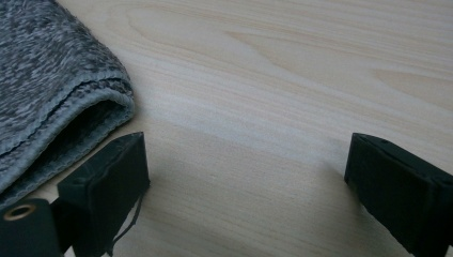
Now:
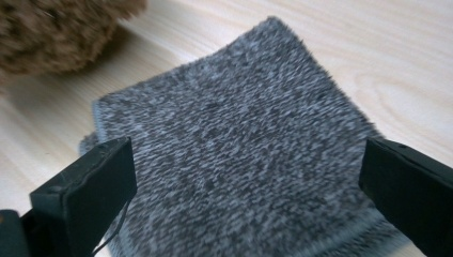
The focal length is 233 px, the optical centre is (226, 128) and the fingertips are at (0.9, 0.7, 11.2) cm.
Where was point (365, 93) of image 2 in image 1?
[116, 20]
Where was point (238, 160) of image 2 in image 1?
out of view
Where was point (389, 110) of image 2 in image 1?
[136, 29]
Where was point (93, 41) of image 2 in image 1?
out of view
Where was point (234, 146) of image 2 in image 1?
out of view
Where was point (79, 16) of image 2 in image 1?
out of view
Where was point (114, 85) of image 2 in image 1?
out of view
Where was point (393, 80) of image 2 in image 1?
[145, 5]
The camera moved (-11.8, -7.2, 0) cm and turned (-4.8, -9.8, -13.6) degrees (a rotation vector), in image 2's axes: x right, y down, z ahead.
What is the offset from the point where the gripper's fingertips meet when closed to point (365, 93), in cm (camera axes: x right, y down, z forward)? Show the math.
In image 1: (116, 20)
Lens distortion: small
With the camera's turn undone = (116, 20) rotated by (4.8, 9.8, 13.6) degrees = (187, -16)
Disparity in x = 187 − 365 = -178 px
Pixels from centre = 187 − 226 = -39 px
Depth = (focal length × move right − pixels from centre × move ahead) ÷ disparity = (233 × (-11.8) − (-39) × 0) ÷ (-178) = (-2749.4 − 0) ÷ (-178) = -2749.4 ÷ (-178) = 15.4 cm
Right of the camera = (x − centre x) × depth ÷ focal length = (365 − 226) × 15.4 ÷ 233 = 9.2 cm
Down from the camera = (y − centre y) × depth ÷ focal length = (93 − 128) × 15.4 ÷ 233 = -2.3 cm
From the fingertips = (right, down, depth) − fingertips = (9.2, -2.3, 15.4) − (0.9, 0.7, 11.2) = (8.3, -3.0, 4.2) cm
Is that point where the fingertips would close? no
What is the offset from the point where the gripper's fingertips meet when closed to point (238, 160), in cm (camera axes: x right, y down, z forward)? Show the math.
In image 1: out of view, so can't triangulate
Depth by eye ≈ 13.7 cm
Right of the camera = (x − centre x) × depth ÷ focal length = (238 − 226) × 13.7 ÷ 233 = 0.7 cm
Down from the camera = (y − centre y) × depth ÷ focal length = (160 − 128) × 13.7 ÷ 233 = 1.9 cm
From the fingertips = (right, down, depth) − fingertips = (0.7, 1.9, 13.7) − (0.9, 0.7, 11.2) = (-0.2, 1.2, 2.5) cm
Is that point where the fingertips would close? no
